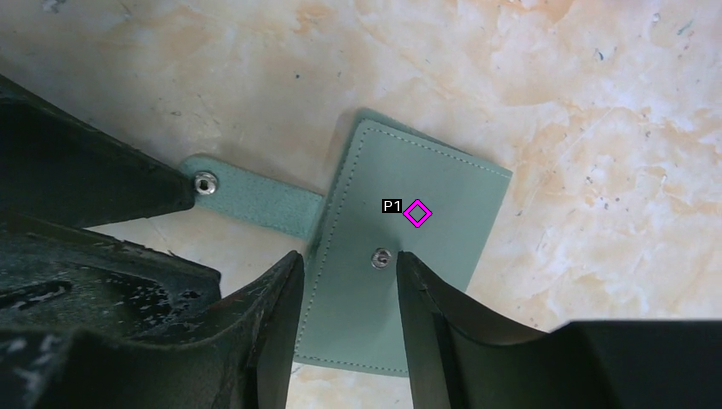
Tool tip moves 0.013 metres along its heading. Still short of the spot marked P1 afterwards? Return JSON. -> {"value": true}
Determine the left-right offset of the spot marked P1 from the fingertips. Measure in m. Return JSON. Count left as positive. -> {"left_m": -0.029}
